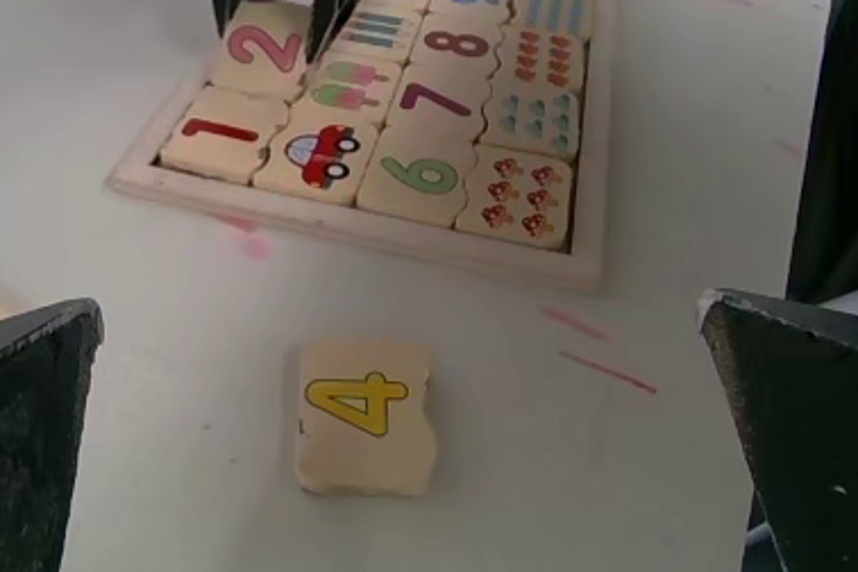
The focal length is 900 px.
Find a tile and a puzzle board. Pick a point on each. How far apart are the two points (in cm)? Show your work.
Tile: pixel (362, 427), depth ≈ 18.3 cm
Puzzle board: pixel (443, 137), depth ≈ 26.2 cm
Gap across the image ≈ 7.3 cm
Depth gap = 26.2 - 18.3 = 7.9 cm
Total distance = √(gap across the image² + depth gap²) = √(7.3² + 7.9²) = 10.8 cm
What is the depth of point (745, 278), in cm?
23.1
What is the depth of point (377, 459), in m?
0.178
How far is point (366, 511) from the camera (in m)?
0.175
